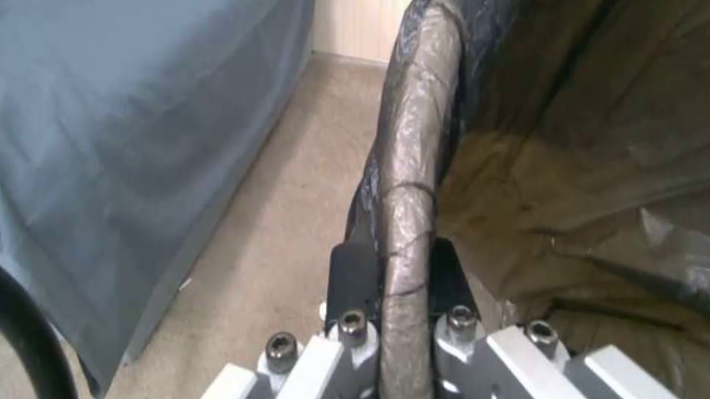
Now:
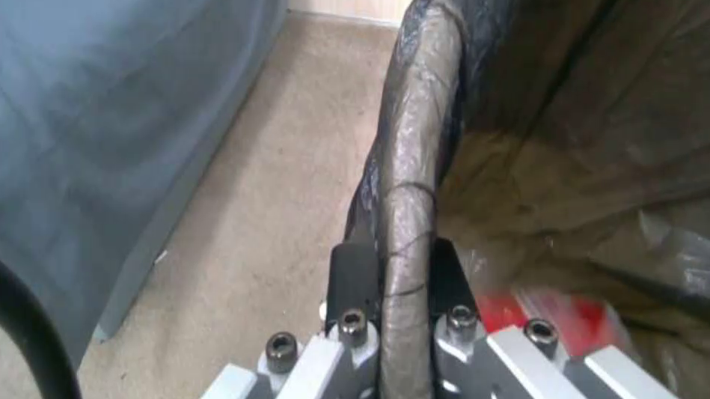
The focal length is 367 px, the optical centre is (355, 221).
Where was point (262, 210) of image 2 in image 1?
[284, 243]
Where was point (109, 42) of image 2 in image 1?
[154, 78]
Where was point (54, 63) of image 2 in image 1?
[105, 96]
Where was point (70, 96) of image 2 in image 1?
[118, 128]
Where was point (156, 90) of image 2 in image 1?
[193, 125]
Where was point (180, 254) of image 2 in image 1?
[203, 283]
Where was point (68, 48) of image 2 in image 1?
[118, 83]
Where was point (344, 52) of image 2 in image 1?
[365, 93]
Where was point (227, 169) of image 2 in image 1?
[250, 202]
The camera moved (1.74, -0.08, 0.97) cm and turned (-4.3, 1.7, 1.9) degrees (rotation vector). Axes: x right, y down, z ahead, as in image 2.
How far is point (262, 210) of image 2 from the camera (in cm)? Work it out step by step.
Match in image 1: (284, 243)
Lens distortion: small
Without the rotation = (284, 243) rotated by (4.3, -1.7, -1.9) degrees = (273, 218)
Shift in x = 273 - 262 = 11 px
Pixels from centre = 273 - 355 = -82 px
Depth = (focal length · move right - pixels from centre · move ahead) / shift = (367 · 1.74 - (-82) · 0.97) / 11 = (638.58 - (-79.54)) / 11 = 718.12 / 11 = 65.3 cm
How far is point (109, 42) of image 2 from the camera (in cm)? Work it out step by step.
Match in image 1: (154, 78)
Lens distortion: small, but non-square pixels can throw off triangulation
Depth by eye ≈ 38.5 cm
